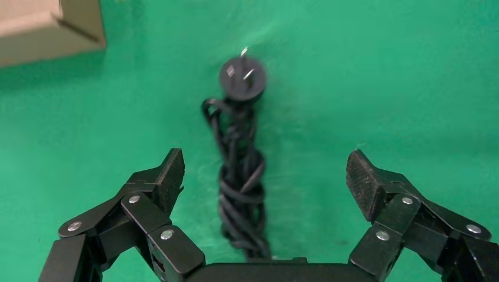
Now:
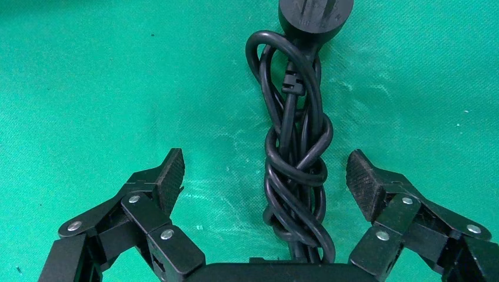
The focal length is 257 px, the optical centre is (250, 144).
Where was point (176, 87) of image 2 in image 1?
[160, 137]
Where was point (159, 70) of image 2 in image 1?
[147, 125]
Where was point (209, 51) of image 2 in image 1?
[185, 112]
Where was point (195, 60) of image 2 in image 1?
[174, 117]
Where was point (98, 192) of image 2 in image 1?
hidden
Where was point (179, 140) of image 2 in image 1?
hidden
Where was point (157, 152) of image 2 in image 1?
hidden
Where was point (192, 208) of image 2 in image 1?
hidden
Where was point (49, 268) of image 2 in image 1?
on the gripper
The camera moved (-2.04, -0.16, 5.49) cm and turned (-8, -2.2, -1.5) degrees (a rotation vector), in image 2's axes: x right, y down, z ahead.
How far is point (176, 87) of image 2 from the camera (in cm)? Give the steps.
Same point in image 1: (160, 137)
Lens distortion: small
With the camera's turn undone = (160, 137) rotated by (8, 2.2, 1.5) degrees = (170, 99)
Parallax in y = 99 - 87 = 12 px
Pixels from centre = 99 - 144 = -45 px
Depth = (focal length × move down - pixels from centre × move ahead) / parallax = (257 × (-0.16) - (-45) × 5.49) / 12 = (-41.12 - (-247.05)) / 12 = 205.93 / 12 = 17.2 cm
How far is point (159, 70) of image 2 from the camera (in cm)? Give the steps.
Same point in image 1: (147, 125)
Lens distortion: small
With the camera's turn undone = (147, 125) rotated by (8, 2.2, 1.5) degrees = (157, 86)
Parallax in y = 86 - 70 = 16 px
Pixels from centre = 86 - 144 = -58 px
Depth = (focal length × move down - pixels from centre × move ahead) / parallax = (257 × (-0.16) - (-58) × 5.49) / 16 = (-41.12 - (-318.42)) / 16 = 277.3 / 16 = 17.3 cm
